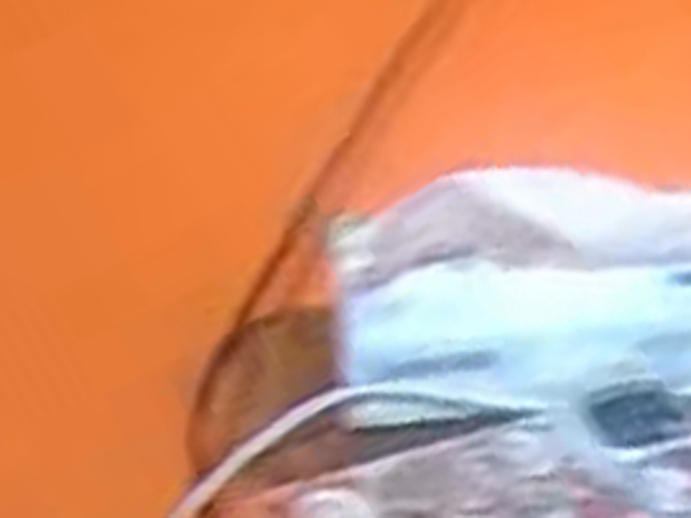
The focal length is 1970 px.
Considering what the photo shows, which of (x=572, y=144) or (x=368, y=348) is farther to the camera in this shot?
(x=572, y=144)

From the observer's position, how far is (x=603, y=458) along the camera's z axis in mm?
590

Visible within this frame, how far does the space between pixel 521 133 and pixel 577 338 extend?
10.2 centimetres

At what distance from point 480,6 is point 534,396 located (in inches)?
4.91

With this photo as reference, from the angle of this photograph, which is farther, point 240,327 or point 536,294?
point 240,327

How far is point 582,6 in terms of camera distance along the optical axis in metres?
0.654

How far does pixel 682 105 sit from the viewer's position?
724mm

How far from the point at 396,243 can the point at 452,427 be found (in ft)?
0.199

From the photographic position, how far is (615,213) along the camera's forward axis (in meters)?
0.623

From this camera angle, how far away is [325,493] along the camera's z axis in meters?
0.585

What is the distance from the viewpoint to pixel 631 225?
62.2 centimetres

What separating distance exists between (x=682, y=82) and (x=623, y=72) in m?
0.031

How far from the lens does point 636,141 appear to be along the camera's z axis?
2.380 ft

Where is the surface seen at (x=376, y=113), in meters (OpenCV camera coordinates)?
(0.010, -0.047, 0.640)

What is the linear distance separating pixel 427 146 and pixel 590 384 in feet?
0.356

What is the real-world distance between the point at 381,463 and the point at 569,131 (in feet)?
0.544

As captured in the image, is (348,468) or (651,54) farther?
(651,54)

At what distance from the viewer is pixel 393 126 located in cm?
65.3

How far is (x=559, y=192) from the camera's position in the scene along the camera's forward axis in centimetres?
62.1

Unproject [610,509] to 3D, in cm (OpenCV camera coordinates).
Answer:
(7.7, 7.3, 57.0)

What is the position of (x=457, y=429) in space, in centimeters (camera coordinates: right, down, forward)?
(3.5, 5.4, 61.6)
